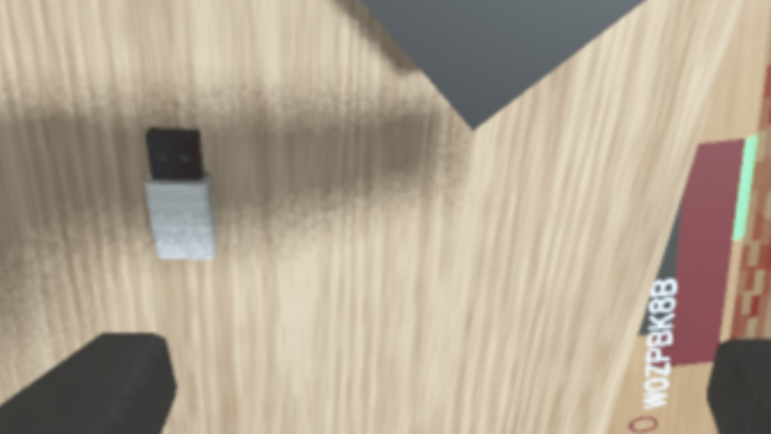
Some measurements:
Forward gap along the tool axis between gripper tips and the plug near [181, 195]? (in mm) 95 mm
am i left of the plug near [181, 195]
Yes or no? no
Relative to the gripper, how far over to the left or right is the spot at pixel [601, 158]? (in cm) right: 4.0 cm
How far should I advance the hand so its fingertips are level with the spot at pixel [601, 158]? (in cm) 11.0 cm
